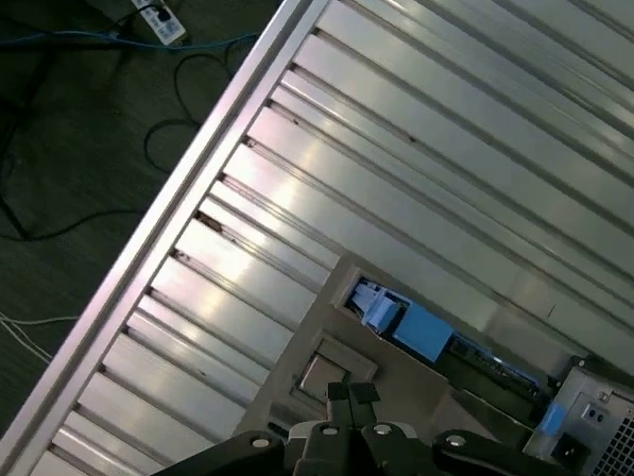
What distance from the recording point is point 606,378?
331 millimetres

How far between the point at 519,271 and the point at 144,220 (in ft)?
1.124

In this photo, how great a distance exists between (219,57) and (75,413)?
43.62 inches

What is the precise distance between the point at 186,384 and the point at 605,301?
39.0 cm

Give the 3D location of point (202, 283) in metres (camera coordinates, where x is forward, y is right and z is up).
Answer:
(0.377, -0.102, -0.040)

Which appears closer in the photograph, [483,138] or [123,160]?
[483,138]

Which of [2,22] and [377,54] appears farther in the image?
[2,22]

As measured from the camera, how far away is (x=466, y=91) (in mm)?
389

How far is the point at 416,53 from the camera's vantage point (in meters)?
0.390

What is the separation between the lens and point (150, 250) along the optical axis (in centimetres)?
37.9

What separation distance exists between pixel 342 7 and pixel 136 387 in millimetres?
393

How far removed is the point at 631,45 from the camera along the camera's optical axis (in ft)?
1.294

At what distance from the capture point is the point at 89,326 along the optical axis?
371 millimetres

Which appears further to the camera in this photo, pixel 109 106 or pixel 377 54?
pixel 109 106

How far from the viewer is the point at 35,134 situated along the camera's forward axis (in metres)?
1.212

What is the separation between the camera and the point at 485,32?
392mm

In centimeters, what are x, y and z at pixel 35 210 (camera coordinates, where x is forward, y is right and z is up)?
(120.6, -80.7, 7.8)

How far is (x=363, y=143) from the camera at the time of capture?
15.20 inches

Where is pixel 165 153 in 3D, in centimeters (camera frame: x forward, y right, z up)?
(122.0, -43.8, 24.4)

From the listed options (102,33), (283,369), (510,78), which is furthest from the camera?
(102,33)

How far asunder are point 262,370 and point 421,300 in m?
0.154

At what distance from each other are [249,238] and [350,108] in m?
0.151

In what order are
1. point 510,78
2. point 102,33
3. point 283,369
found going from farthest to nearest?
point 102,33 → point 510,78 → point 283,369
